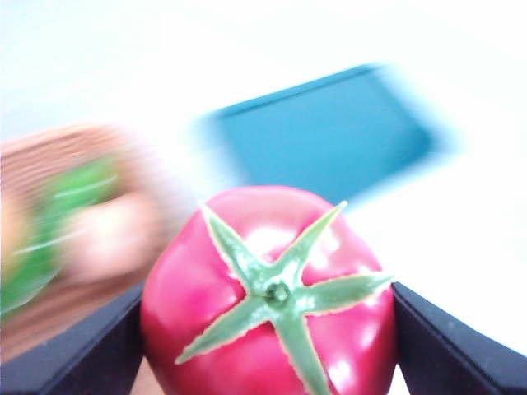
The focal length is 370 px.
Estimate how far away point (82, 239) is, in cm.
27.4
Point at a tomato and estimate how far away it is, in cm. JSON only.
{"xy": [229, 329], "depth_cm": 8.2}
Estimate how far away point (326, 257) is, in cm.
9.4
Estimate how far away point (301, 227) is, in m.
0.096
